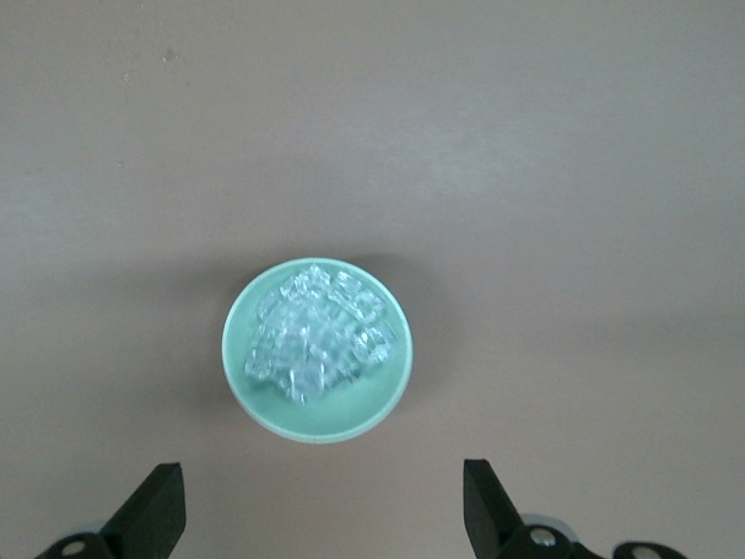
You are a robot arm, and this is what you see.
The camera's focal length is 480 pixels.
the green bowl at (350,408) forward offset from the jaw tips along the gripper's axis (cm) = 19.2
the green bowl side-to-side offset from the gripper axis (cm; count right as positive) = 0.9
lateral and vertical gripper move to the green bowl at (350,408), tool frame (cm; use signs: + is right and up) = 0.9, -4.7
